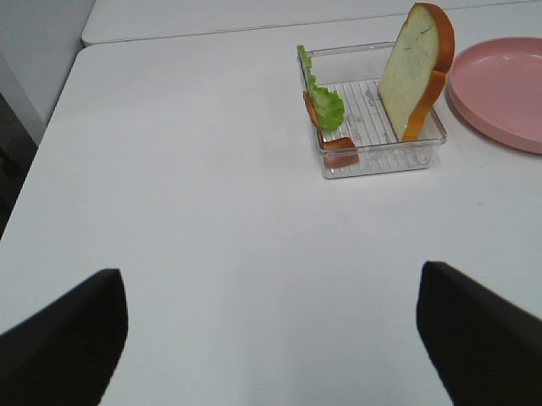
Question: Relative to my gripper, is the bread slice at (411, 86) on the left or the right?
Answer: right

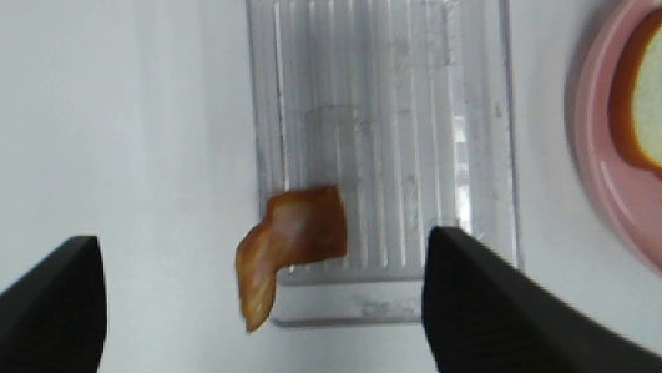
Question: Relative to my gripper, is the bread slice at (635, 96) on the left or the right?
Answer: right

